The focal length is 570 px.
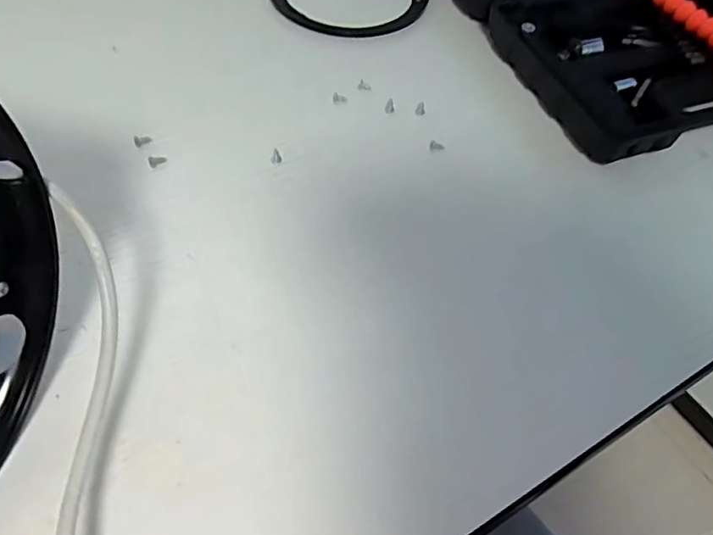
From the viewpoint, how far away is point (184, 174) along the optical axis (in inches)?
14.01

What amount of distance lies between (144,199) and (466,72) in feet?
0.830

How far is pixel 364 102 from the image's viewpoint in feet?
1.338

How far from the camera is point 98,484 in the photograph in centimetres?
24.4

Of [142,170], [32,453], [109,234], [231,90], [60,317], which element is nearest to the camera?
[32,453]

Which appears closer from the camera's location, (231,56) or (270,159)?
(270,159)

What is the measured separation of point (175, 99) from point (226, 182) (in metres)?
0.088

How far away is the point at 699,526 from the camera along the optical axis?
3.729 feet

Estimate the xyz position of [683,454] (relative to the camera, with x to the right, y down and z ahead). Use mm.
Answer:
(660, 376, 1128)

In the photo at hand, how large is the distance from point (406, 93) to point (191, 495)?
301 millimetres

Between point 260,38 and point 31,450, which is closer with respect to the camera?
point 31,450

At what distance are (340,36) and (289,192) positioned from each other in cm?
17.4

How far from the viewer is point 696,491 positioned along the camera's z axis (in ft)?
3.684

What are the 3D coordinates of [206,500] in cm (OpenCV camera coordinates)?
(-6.5, 10.1, 24.5)

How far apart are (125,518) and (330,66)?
12.80 inches

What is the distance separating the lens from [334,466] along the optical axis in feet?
0.861

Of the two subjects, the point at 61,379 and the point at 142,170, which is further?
the point at 142,170

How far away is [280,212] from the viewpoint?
0.344 meters

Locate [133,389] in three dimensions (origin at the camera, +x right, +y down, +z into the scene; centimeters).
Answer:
(-10.4, 5.7, 26.7)

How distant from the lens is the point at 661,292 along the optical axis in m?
0.419

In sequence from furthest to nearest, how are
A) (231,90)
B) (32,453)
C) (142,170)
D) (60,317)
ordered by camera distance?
(231,90) > (142,170) > (60,317) > (32,453)

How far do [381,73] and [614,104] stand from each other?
165 mm

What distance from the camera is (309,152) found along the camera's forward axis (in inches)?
14.65
